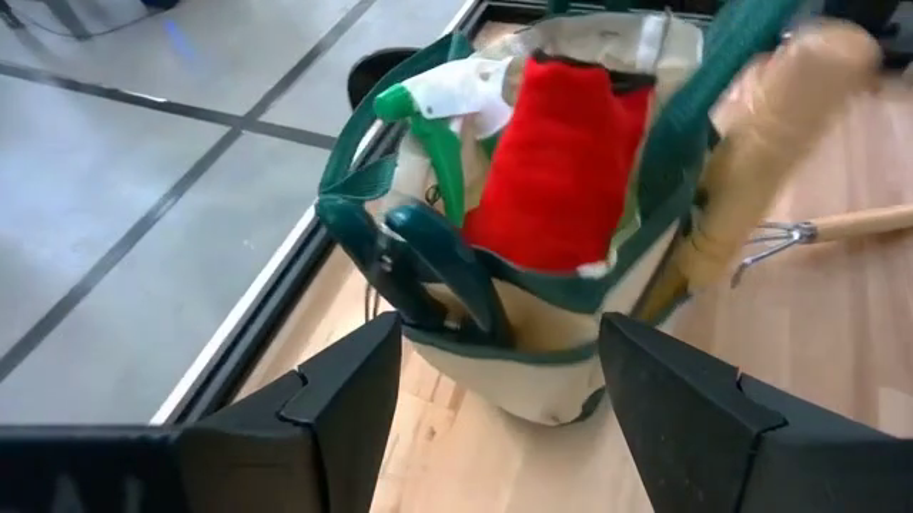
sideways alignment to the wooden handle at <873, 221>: 26.5 cm to the right
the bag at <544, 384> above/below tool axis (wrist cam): 5.9 cm down
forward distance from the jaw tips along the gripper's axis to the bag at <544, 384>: 6.7 cm
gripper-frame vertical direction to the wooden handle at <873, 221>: down
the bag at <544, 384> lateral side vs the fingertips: right
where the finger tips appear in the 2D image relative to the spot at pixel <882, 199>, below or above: below
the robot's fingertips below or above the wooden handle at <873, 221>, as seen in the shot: below
